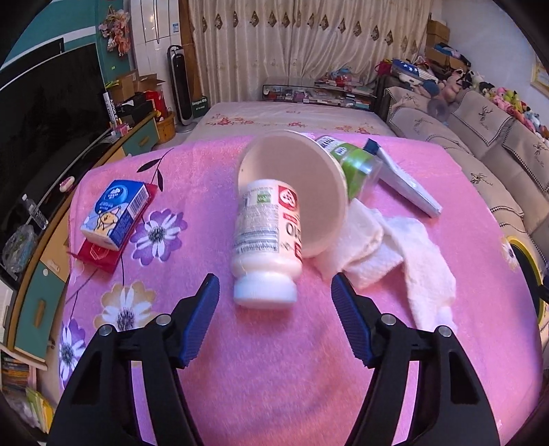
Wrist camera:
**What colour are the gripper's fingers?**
Black

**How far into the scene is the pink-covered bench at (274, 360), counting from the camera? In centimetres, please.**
Around 11.6 cm.

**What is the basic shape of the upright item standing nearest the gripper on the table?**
A cylinder

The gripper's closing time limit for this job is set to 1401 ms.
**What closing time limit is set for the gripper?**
1401 ms

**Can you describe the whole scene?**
A black gripper reaches over a table with a flowered cloth, where an upright container, a tipped bowl, crumpled tissue and a few small packets are gathered. Behind the table is a lived-in room with a sofa along the right, a curtain at the back and a dark screen on the left.

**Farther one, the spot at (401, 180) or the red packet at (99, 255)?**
The spot at (401, 180).

